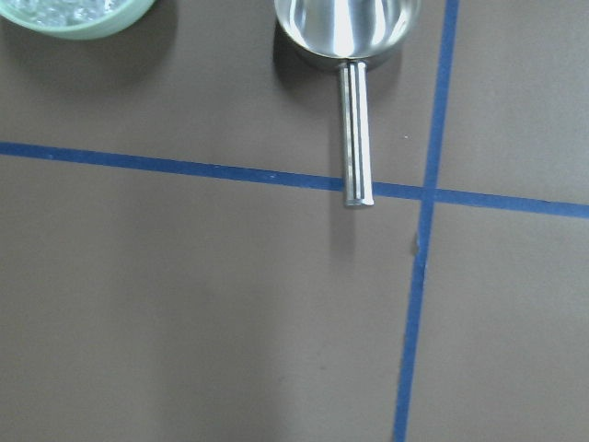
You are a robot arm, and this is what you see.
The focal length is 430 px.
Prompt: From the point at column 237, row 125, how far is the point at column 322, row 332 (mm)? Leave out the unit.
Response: 170

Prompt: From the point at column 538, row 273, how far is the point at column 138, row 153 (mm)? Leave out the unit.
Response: 316

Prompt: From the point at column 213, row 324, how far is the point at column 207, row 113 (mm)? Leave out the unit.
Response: 160

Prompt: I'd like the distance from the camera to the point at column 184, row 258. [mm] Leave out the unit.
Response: 324

